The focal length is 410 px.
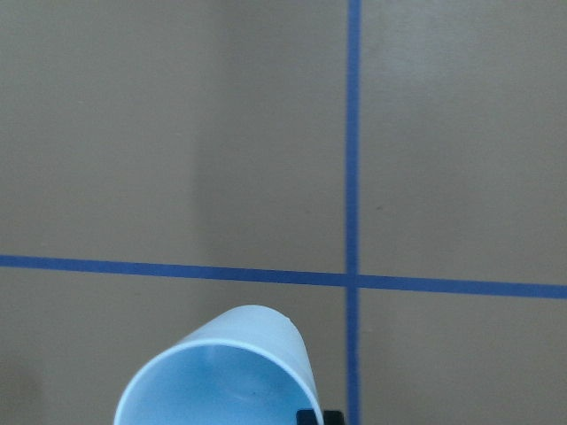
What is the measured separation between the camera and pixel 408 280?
30.6cm

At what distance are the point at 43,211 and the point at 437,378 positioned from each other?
34.7 cm

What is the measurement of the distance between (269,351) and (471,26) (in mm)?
281

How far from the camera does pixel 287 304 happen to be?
32.0 centimetres

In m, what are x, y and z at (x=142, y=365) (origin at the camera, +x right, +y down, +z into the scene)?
(-0.116, 0.127, 0.336)

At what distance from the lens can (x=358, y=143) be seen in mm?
316

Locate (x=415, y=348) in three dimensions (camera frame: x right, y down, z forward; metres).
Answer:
(0.098, 0.102, 0.303)

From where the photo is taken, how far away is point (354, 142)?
1.037ft

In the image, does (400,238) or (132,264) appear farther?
(132,264)

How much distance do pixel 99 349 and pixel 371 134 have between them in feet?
0.932

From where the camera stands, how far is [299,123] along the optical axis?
32.3 cm

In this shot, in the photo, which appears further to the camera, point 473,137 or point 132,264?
point 132,264

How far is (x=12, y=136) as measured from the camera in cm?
36.0

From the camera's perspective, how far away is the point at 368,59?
1.037ft

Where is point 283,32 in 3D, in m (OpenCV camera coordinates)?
(-0.001, -0.143, 0.327)

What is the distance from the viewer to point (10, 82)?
14.25 inches

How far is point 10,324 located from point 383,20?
40.3cm

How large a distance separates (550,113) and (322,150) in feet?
0.545

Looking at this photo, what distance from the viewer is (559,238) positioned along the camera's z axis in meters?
0.291

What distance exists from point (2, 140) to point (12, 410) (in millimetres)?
237
